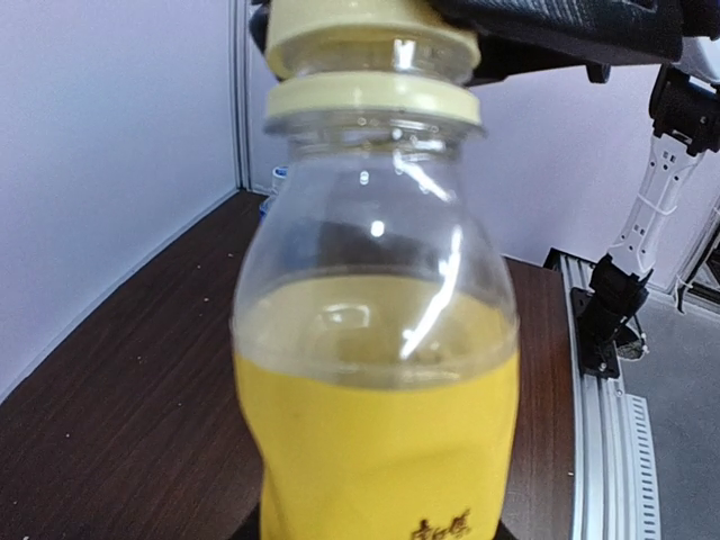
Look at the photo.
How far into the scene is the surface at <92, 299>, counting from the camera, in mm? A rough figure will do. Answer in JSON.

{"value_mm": 501}

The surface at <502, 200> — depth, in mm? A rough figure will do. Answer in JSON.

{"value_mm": 688}

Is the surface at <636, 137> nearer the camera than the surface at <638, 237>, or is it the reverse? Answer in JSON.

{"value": "surface at <638, 237>"}

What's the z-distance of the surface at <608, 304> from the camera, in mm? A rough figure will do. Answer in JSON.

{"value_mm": 482}

